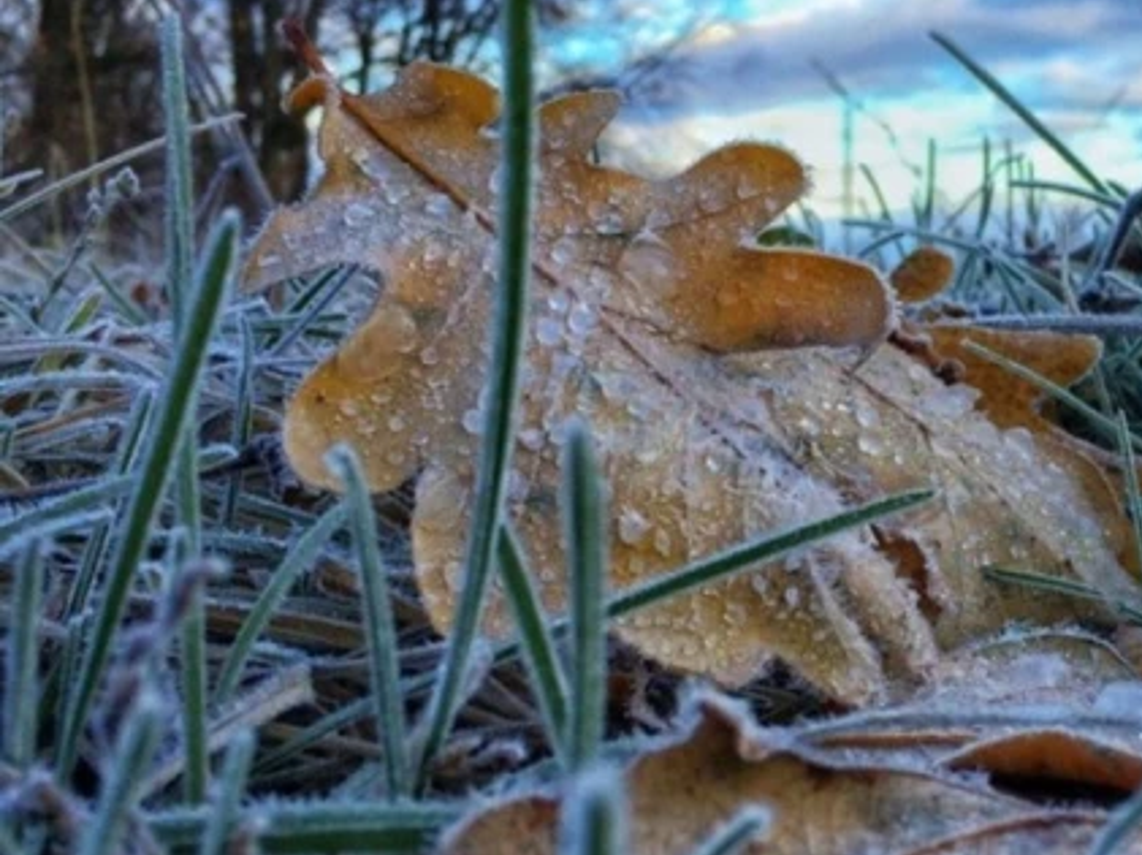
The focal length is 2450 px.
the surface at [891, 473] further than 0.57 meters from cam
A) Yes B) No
B
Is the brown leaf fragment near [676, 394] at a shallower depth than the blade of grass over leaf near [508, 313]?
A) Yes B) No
B
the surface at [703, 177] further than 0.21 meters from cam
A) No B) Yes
B
